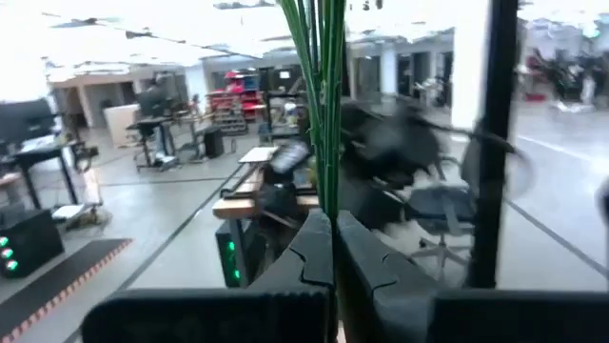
Does pixel x=483, y=110 appear deeper in the image than pixel x=17, y=155? Yes or no?
=> no
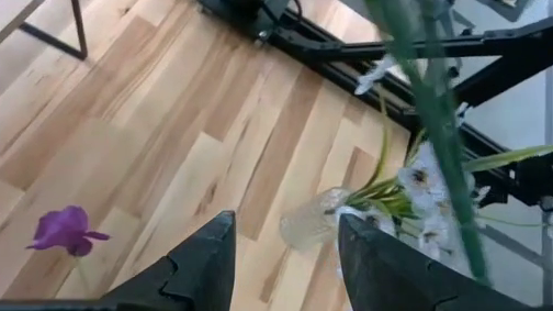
Does pixel x=168, y=62 appear deeper in the image than pixel x=76, y=106? Yes or no?
=> yes
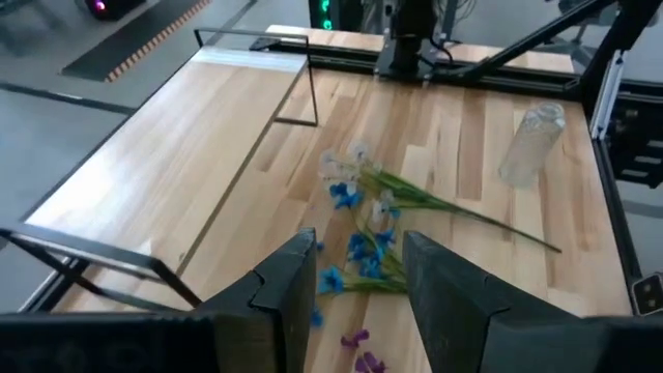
Does pixel x=540, y=38 appear deeper in the image than pixel x=37, y=246? Yes or no?
=> yes
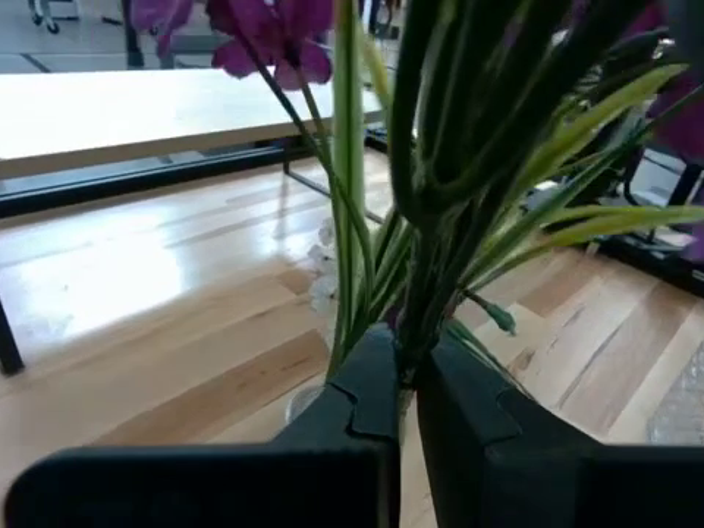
Does pixel x=311, y=169 appear deeper in the image than pixel x=687, y=417? Yes or no?
=> yes
